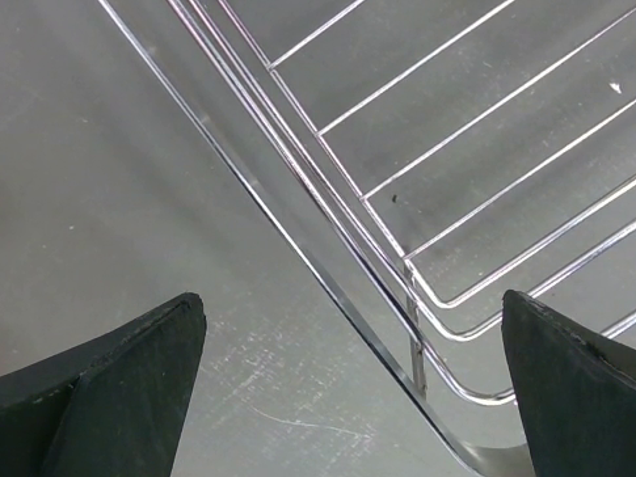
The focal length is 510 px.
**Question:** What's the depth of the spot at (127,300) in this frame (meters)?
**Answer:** The spot at (127,300) sits about 0.232 m away.

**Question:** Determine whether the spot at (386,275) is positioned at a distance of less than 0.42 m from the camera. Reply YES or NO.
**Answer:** YES

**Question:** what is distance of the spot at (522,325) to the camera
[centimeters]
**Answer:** Roughly 12.7 cm from the viewpoint.

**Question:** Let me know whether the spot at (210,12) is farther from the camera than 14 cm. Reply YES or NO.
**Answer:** YES

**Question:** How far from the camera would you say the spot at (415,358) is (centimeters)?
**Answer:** Roughly 24.3 cm from the viewpoint.

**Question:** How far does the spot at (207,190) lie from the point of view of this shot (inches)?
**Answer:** Approximately 8.7 in.

